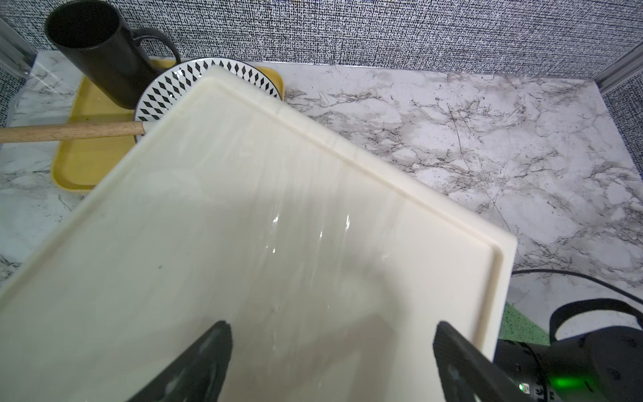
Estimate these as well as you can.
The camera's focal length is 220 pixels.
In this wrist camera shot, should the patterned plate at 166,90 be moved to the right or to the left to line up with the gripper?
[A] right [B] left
A
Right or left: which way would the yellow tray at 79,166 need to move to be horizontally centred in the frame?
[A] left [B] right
B
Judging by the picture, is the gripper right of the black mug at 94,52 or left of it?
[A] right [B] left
A
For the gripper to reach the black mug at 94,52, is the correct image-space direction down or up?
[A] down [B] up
B
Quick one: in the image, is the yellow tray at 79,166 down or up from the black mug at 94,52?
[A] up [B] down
B
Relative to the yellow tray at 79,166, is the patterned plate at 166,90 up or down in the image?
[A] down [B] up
B
